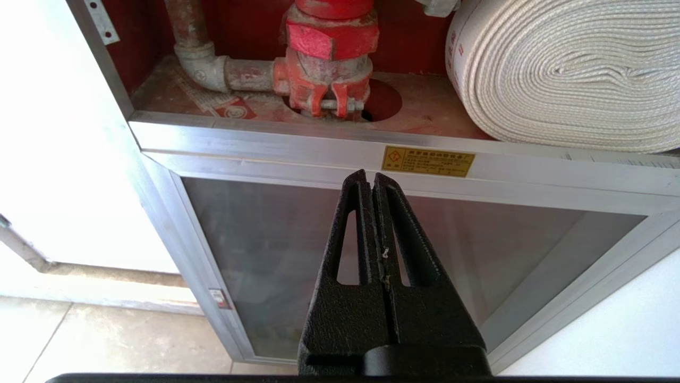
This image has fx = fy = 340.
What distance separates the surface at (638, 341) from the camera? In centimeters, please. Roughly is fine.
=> Approx. 51 centimeters.
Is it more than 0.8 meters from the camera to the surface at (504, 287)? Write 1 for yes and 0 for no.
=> 0
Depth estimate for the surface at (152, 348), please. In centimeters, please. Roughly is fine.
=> Approx. 110 centimeters.
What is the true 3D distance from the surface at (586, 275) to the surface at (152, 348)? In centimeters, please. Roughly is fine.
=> Approx. 121 centimeters.
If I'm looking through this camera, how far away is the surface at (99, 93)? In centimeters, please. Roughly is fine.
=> Approx. 33 centimeters.
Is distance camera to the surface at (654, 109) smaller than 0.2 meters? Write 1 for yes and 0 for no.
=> 0
